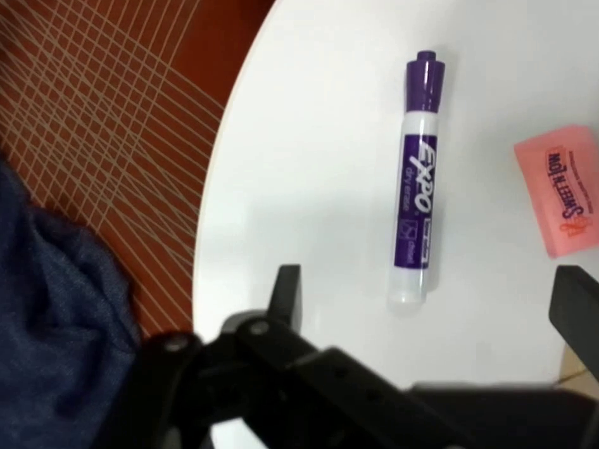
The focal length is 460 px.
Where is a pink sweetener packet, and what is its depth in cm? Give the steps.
Position in the image: (568, 190)
Edges: (550, 131), (588, 249)
Apparent size = √((588 − 550)² + (249 − 131)²) = 124 px
True size ≈ 6.0 cm
Distance = focal length × true size ÷ apparent size = 460 × 6.0 ÷ 124 = 22.3 cm
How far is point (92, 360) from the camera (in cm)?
49.3
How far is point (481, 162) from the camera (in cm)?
22.9
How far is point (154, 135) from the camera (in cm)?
51.0
